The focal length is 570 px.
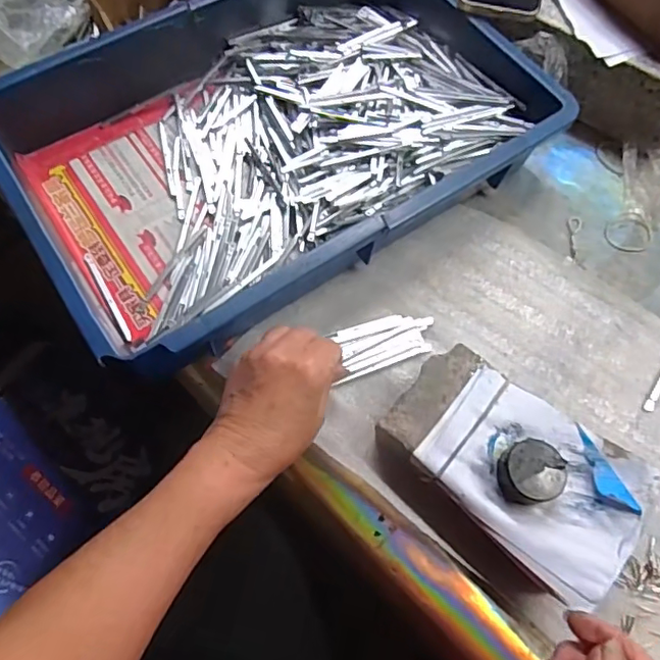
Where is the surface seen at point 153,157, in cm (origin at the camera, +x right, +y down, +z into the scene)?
(-16.0, -15.6, 50.6)

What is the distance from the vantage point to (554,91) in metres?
0.478

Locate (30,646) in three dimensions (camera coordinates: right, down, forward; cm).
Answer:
(-14.2, 14.9, 27.0)

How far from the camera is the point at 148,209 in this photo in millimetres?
486

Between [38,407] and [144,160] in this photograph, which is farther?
[38,407]

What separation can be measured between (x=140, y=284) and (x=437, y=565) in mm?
309

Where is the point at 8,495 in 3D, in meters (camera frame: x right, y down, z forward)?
(-0.369, 0.189, 0.649)

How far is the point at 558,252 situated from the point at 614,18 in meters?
0.218

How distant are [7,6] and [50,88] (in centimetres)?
15.7

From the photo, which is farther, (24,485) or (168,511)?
(24,485)

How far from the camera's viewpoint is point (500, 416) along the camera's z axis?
39.9 centimetres

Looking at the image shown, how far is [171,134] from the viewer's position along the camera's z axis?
0.516 meters

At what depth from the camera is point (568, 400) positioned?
450 millimetres

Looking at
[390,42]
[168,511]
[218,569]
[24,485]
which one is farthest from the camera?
[24,485]

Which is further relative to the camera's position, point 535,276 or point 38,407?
point 38,407

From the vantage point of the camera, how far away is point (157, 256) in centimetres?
47.0

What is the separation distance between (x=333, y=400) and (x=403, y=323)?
8.5 cm

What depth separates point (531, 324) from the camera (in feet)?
1.549

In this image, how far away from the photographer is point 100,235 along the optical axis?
47.9cm

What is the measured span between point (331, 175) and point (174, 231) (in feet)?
0.466

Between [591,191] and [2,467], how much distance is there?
27.47 inches

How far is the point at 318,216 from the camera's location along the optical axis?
1.555ft

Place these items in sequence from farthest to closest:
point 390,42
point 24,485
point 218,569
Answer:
point 24,485, point 390,42, point 218,569
